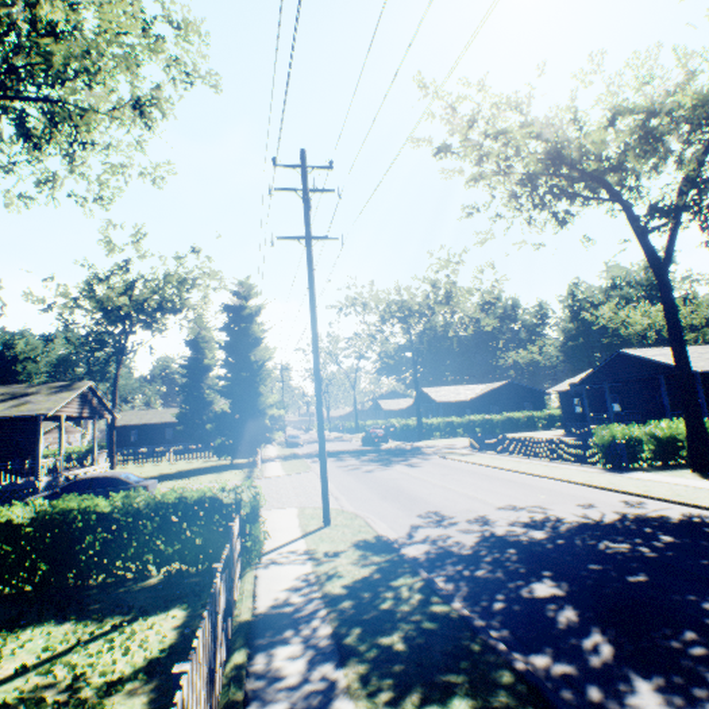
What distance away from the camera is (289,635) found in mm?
6245

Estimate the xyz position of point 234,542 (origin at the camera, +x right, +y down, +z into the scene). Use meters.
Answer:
(-2.17, 3.34, 7.63)

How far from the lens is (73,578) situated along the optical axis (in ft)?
27.5

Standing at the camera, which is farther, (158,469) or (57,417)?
(158,469)

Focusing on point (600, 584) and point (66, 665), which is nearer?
point (66, 665)

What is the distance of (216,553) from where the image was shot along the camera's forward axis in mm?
9024

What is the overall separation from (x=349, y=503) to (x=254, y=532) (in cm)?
727

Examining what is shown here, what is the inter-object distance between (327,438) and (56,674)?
2702 inches

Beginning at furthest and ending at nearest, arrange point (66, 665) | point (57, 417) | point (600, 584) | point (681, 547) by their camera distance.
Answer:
point (57, 417) → point (681, 547) → point (600, 584) → point (66, 665)

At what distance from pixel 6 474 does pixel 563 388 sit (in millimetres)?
48554

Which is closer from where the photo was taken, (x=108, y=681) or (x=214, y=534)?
(x=108, y=681)

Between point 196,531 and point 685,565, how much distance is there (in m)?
9.46

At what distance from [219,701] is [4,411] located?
79.4ft

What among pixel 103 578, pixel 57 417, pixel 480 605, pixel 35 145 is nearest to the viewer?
pixel 480 605

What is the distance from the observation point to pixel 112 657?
604cm

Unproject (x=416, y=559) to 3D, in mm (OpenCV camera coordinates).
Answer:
(1315, 4461, 9565)

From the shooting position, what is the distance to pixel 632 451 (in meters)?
20.2

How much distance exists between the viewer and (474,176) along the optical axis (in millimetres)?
28249

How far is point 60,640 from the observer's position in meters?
6.59

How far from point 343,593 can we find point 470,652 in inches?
105

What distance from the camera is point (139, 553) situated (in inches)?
342

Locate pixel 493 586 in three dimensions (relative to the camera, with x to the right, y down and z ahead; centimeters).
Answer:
(244, 412, 790)

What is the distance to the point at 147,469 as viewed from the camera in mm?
36297
